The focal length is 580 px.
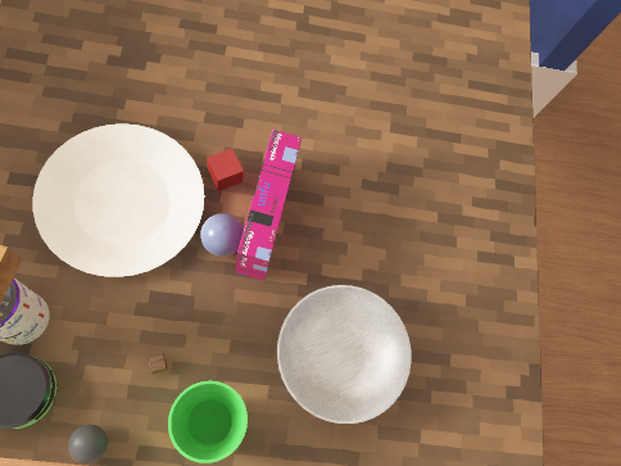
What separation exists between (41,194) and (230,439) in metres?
0.398

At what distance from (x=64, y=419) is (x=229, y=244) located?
285mm

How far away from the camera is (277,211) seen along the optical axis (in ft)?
2.355

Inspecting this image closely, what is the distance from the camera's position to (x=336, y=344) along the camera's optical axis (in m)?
0.770

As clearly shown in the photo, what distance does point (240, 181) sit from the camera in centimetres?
82.5

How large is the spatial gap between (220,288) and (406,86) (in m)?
0.434

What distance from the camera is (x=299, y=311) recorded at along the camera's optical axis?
750mm

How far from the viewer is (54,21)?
2.845ft

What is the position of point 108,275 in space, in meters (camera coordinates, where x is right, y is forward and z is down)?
(-0.256, 0.740, 0.054)

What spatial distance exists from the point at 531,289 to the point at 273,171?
0.415 m

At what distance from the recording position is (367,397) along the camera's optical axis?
0.743 m

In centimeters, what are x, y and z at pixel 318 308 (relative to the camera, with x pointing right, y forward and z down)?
(1.1, 76.9, 10.0)

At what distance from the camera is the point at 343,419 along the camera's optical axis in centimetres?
70.9

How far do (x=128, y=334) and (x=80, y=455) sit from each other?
0.150 m

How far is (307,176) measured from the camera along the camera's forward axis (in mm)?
846

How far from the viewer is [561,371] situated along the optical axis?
69.78 inches

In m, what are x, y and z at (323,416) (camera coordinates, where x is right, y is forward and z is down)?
(0.016, 0.702, 0.222)
